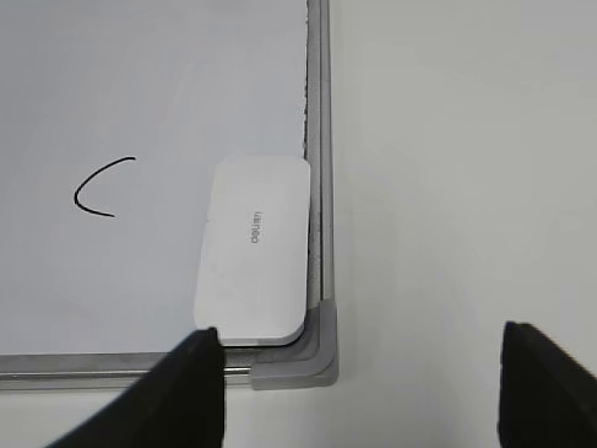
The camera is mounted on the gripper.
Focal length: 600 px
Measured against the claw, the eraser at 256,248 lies left.
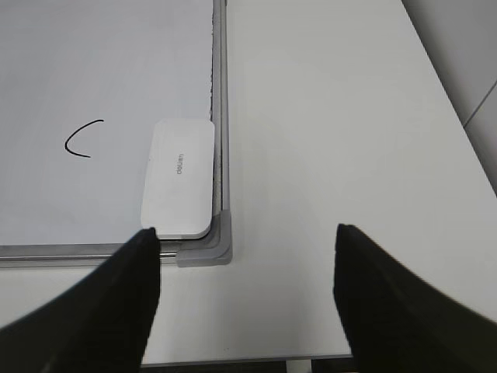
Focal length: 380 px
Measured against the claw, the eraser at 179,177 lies left.
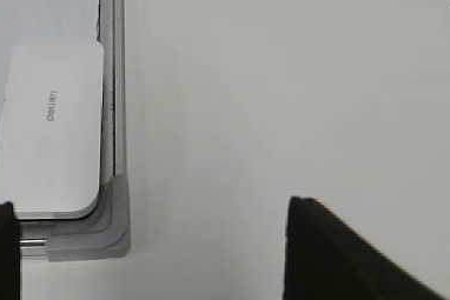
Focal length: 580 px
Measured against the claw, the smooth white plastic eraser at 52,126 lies left.
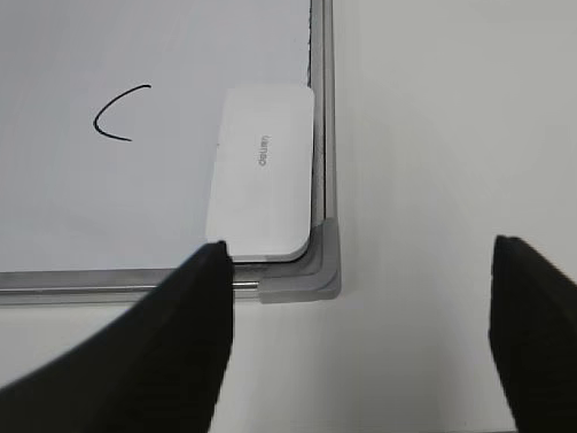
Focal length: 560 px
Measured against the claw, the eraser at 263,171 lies left.
